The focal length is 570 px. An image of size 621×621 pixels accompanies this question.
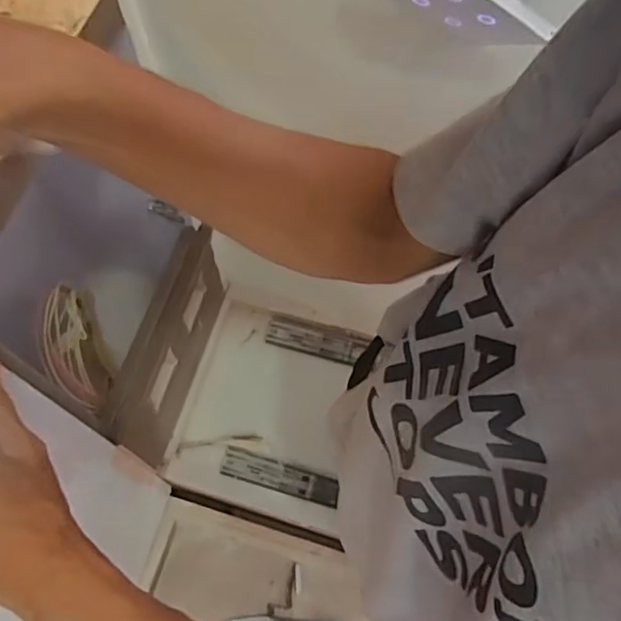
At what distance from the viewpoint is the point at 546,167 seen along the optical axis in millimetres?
247

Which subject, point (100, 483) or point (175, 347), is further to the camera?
point (100, 483)

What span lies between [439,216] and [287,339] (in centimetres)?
72.9

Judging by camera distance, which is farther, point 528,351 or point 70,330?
point 70,330

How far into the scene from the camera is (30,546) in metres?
0.303

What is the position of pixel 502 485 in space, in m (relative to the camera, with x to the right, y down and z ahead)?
(0.094, 0.086, 0.285)

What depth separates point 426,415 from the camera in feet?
1.085

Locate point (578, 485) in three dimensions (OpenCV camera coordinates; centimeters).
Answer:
(10.3, 6.7, 22.4)

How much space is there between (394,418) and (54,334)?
0.558 m

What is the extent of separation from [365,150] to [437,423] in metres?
0.162

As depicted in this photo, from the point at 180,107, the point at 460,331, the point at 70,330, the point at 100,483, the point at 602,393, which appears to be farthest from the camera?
the point at 100,483

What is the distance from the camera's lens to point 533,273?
0.247m

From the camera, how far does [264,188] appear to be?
28.1cm

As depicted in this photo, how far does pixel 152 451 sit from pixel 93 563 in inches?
22.99

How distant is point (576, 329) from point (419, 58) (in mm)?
367

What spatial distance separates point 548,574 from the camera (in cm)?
23.5

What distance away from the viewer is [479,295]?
284 mm

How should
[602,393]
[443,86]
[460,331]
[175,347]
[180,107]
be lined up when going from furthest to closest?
[175,347]
[443,86]
[460,331]
[180,107]
[602,393]

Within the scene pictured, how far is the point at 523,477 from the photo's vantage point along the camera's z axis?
0.881 feet

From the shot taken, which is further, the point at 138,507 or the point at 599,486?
the point at 138,507

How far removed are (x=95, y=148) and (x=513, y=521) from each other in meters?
0.252

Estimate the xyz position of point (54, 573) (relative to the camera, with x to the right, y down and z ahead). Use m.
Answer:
(-0.139, 0.143, 0.302)

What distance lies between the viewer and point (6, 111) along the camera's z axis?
0.607 feet
